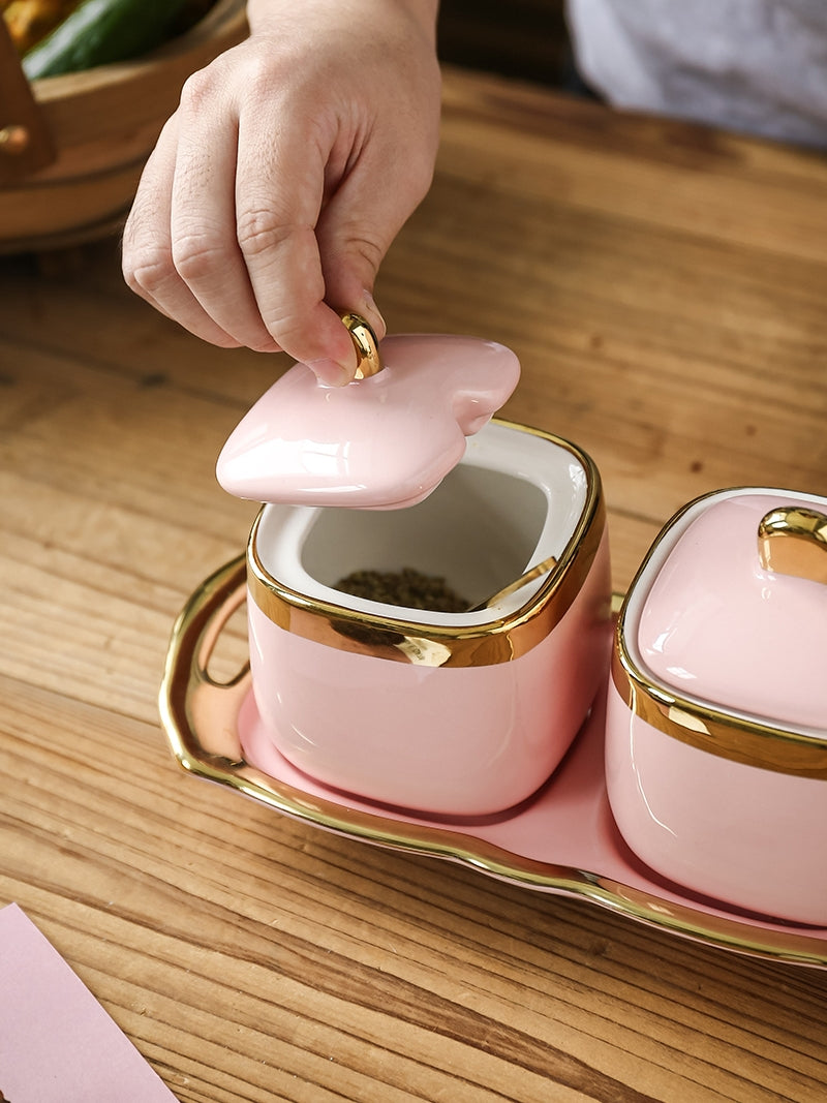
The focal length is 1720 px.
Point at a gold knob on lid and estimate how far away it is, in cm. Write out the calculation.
Position in the image: (363, 345)
Edges: (353, 313), (372, 374)
Apparent span = √((372 − 353)² + (374 − 313)²) = 64 px
True span ≈ 1.6 cm
Depth = focal length × true span ÷ apparent span = 1720 × 1.6 ÷ 64 = 43.0 cm
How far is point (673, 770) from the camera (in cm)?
41.7
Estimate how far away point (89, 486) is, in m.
0.624
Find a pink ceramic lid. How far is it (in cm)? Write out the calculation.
Position in the image: (368, 427)
Edges: (218, 480), (518, 372)
Apparent span = √((518 − 218)² + (480 − 372)²) = 319 px
True span ≈ 8.0 cm
Depth = focal length × true span ÷ apparent span = 1720 × 8.0 ÷ 319 = 43.1 cm
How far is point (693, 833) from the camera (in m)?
0.424
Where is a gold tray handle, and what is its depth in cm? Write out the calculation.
Position in the image: (196, 680)
Edges: (198, 771), (220, 569)
Apparent span = √((220 − 198)² + (771 − 569)²) = 203 px
True span ≈ 6.0 cm
Depth = focal length × true span ÷ apparent span = 1720 × 6.0 ÷ 203 = 50.8 cm
